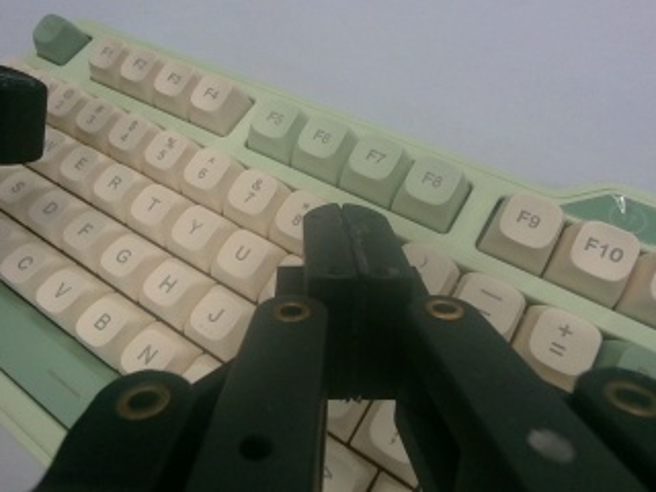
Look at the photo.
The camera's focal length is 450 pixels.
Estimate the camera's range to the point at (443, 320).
6.9 centimetres, roughly.
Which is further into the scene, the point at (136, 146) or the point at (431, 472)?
The more distant is the point at (136, 146).
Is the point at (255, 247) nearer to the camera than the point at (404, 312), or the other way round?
Closer: the point at (404, 312)
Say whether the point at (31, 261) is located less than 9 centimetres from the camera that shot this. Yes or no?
No.
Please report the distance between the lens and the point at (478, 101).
Looks like 20.0 centimetres.
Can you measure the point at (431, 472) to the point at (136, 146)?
Best guess: 14.0 centimetres.
